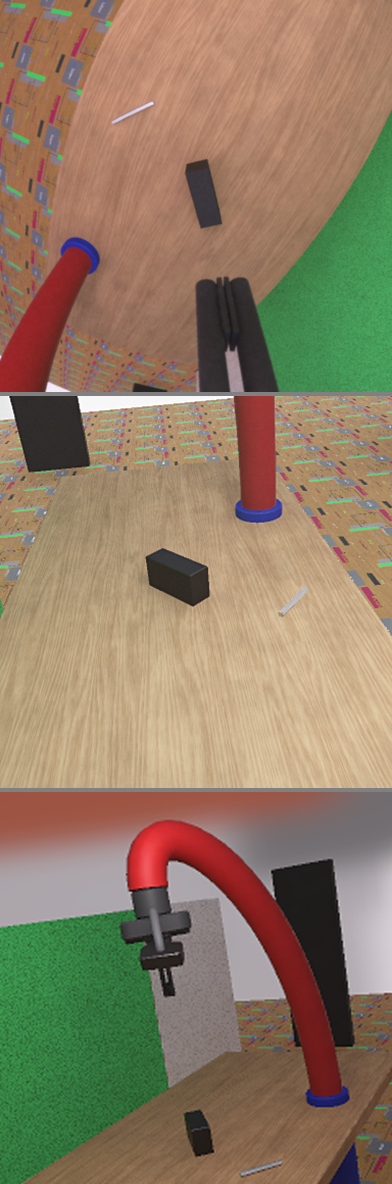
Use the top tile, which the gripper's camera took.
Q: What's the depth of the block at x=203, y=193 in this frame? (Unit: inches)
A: 13.5 in from the camera.
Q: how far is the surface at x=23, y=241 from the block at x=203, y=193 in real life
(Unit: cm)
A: 146.8 cm
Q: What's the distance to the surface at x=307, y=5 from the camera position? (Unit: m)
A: Maybe 0.260 m.
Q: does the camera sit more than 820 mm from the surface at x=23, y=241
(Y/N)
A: Y
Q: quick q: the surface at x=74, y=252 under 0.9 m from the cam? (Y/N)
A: Y
